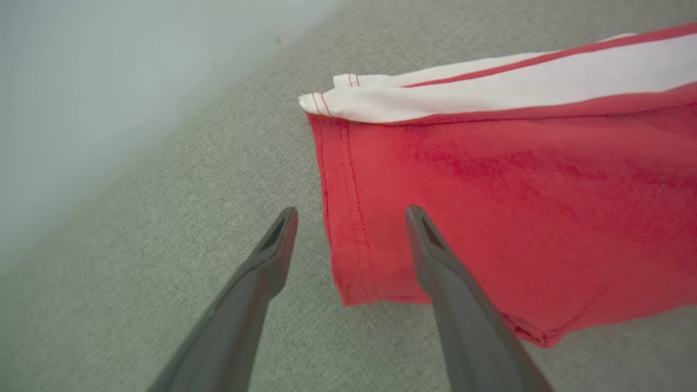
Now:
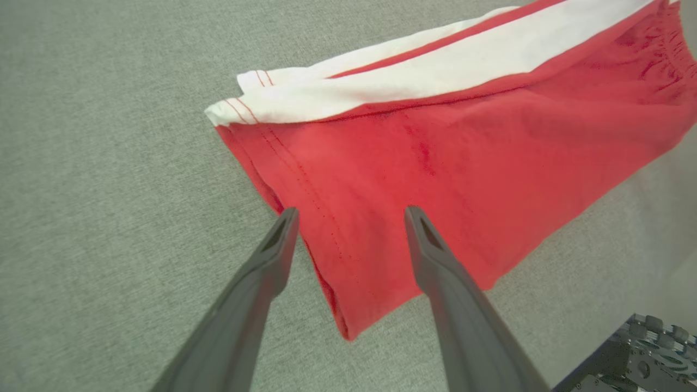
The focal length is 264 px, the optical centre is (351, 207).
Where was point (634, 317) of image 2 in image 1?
out of view
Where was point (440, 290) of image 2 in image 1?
on the gripper
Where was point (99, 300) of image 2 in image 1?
out of view
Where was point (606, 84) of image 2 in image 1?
out of view
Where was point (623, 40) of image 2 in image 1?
out of view
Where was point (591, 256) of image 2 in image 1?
out of view
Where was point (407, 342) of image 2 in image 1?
out of view
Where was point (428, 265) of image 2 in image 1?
on the gripper
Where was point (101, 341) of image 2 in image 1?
out of view
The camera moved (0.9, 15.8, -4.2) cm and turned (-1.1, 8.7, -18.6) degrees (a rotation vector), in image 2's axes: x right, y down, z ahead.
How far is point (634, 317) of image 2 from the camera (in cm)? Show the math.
Same point in image 1: out of view, so can't triangulate
Depth ≈ 18.4 cm
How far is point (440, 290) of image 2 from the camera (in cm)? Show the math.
Same point in image 1: it moves with the camera, so can't triangulate
Depth ≈ 7.5 cm
